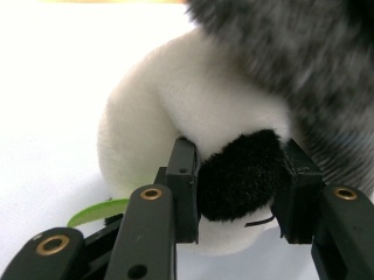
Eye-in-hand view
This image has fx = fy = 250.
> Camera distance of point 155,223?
6.0 cm
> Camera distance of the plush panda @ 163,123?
9.9 cm
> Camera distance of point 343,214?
5.8 cm
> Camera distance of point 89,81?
23.7 cm
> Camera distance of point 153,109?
9.8 cm
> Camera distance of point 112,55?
26.7 cm
